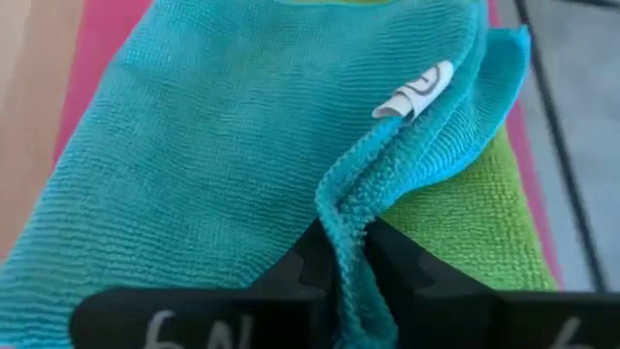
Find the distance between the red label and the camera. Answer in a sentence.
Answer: I can't see the red label here.
Where in the image can you see a small white label?
Answer: (418, 89)
